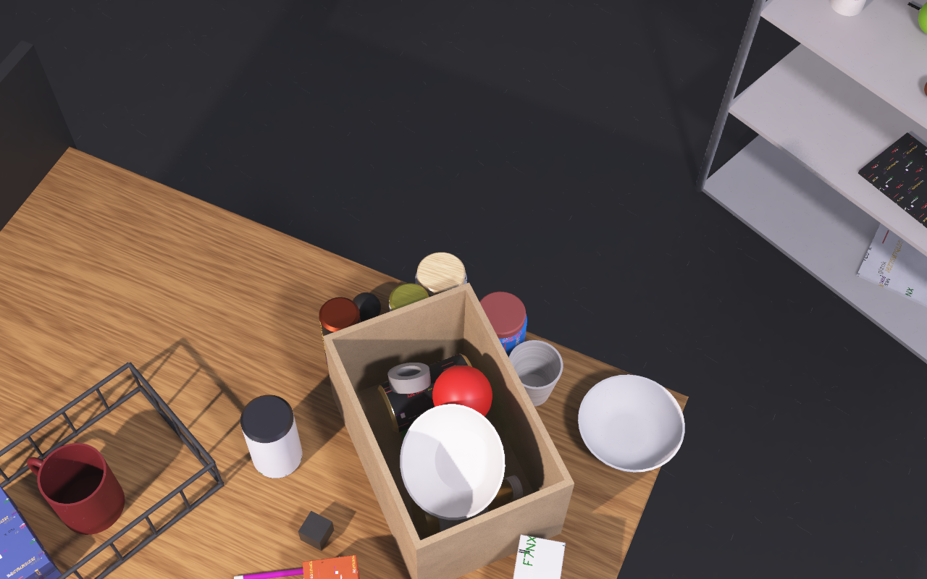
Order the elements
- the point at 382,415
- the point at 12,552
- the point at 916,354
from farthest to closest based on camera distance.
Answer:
1. the point at 916,354
2. the point at 382,415
3. the point at 12,552

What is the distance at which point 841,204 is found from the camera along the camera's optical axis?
2.602m

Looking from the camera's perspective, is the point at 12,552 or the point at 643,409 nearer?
the point at 12,552

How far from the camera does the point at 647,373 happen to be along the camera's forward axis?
7.820 ft

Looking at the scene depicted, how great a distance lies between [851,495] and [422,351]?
109.3 centimetres

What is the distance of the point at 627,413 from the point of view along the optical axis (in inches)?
62.71

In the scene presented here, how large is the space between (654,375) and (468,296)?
981mm

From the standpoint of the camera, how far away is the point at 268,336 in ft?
5.407

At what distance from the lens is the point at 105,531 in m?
1.495

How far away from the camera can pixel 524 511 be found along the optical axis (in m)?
1.368

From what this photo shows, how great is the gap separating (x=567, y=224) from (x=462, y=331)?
1.031 metres

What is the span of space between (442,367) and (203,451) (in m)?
0.320

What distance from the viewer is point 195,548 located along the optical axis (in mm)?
1485

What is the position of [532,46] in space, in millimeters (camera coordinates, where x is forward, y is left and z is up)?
(2844, -168, 592)

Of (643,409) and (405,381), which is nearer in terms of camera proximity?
(405,381)

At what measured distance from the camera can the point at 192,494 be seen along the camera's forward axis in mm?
1523

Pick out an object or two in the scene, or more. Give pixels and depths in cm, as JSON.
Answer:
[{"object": "mug", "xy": [76, 483], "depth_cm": 152.3}, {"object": "can", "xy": [271, 436], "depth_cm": 143.6}]

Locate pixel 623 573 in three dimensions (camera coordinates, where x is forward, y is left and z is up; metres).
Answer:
(2.164, -0.297, -0.527)
